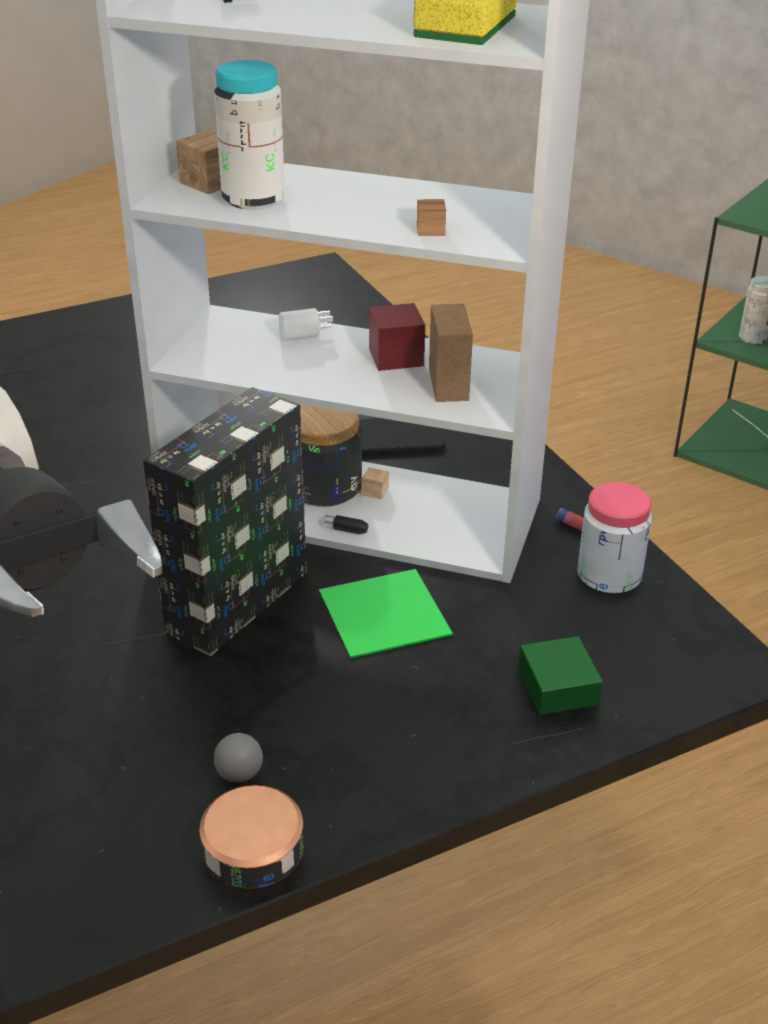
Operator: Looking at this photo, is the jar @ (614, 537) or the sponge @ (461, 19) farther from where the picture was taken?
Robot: jar
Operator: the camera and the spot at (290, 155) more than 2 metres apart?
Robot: yes
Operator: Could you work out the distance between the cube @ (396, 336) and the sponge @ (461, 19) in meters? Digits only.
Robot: 0.35
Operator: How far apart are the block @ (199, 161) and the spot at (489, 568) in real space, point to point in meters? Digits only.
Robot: 0.51
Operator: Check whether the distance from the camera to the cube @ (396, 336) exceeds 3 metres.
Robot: no
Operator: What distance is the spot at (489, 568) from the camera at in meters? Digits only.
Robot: 1.35
